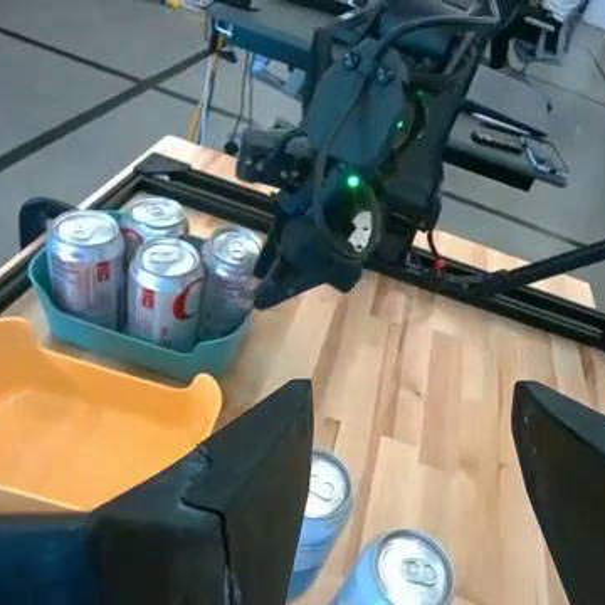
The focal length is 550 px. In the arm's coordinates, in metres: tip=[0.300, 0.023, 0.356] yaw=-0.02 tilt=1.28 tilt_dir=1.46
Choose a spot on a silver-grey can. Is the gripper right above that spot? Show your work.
Silver-grey can: at (404, 573)
Where the gripper would land: below the image
Error right in the image ~ 0.086 m
Error up in the image ~ 0.093 m
Image right, in the arm's axes = (cos(yaw), sin(yaw)) = (cos(-0.02), sin(-0.02)) = (1.000, -0.020)
Image up, in the arm's axes = (-sin(yaw), cos(yaw)) = (0.020, 1.000)
Move = error right * image right + error up * image up = 0.086 * (1.000, -0.020) + 0.093 * (0.020, 1.000) = (0.088, 0.091) m
Goal = tip + move = (0.300, 0.023) + (0.088, 0.091) = (0.388, 0.114) m
Length of the move = sqrt(0.088**2 + 0.091**2) = 0.127 m
Lined up (within 0.02 m)? 0.127 >= 0.02, so no
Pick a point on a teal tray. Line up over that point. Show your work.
Teal tray: at (210, 360)
Where the gripper would land: below the image
Error right in the image ~ -0.073 m
Error up in the image ~ 0.306 m
Image right, in the arm's axes = (cos(yaw), sin(yaw)) = (cos(-0.02), sin(-0.02)) = (1.000, -0.020)
Image up, in the arm's axes = (-sin(yaw), cos(yaw)) = (0.020, 1.000)
Move = error right * image right + error up * image up = -0.073 * (1.000, -0.020) + 0.306 * (0.020, 1.000) = (-0.067, 0.307) m
Goal = tip + move = (0.300, 0.023) + (-0.067, 0.307) = (0.233, 0.330) m
Length of the move = sqrt((-0.067)**2 + 0.307**2) = 0.314 m
Already lined up (within 0.02 m)? 0.314 >= 0.02, so no
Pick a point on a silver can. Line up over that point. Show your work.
Silver can: at (86, 249)
Where the gripper would land: below the image
Error right in the image ~ -0.196 m
Error up in the image ~ 0.329 m
Image right, in the arm's axes = (cos(yaw), sin(yaw)) = (cos(-0.02), sin(-0.02)) = (1.000, -0.020)
Image up, in the arm's axes = (-sin(yaw), cos(yaw)) = (0.020, 1.000)
Move = error right * image right + error up * image up = -0.196 * (1.000, -0.020) + 0.329 * (0.020, 1.000) = (-0.189, 0.333) m
Goal = tip + move = (0.300, 0.023) + (-0.189, 0.333) = (0.111, 0.356) m
Length of the move = sqrt((-0.189)**2 + 0.333**2) = 0.383 m
Already lined up (within 0.02 m)? 0.383 >= 0.02, so no
